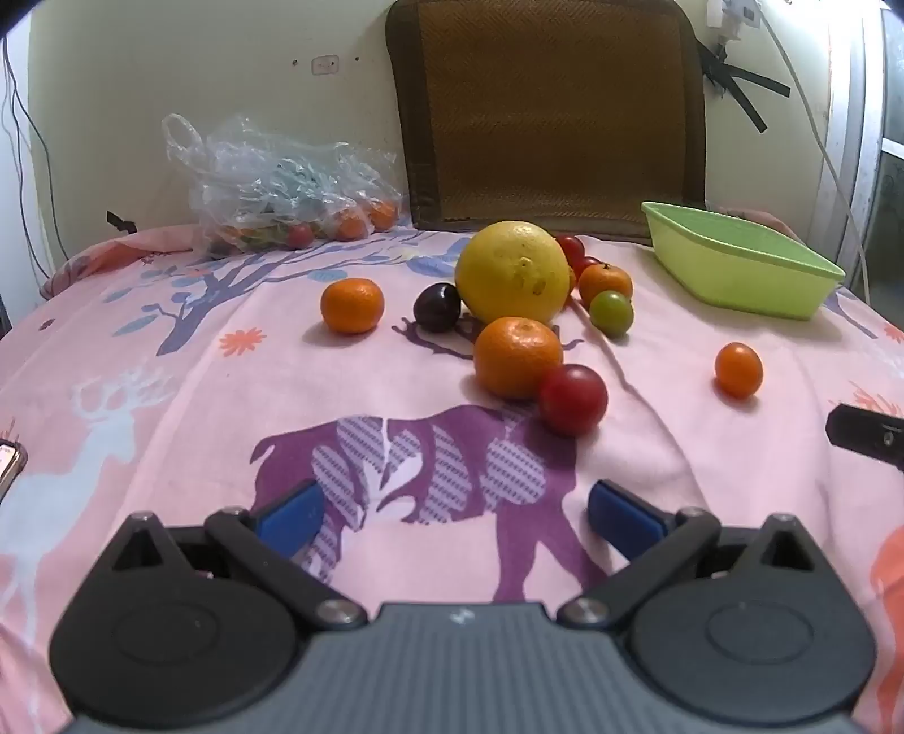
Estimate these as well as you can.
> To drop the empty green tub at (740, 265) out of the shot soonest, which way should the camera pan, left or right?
left
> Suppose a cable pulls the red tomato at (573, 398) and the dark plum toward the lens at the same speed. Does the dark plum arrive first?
no
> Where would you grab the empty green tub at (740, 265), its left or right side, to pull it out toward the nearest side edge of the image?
right
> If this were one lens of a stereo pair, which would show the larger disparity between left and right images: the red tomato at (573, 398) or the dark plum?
the red tomato
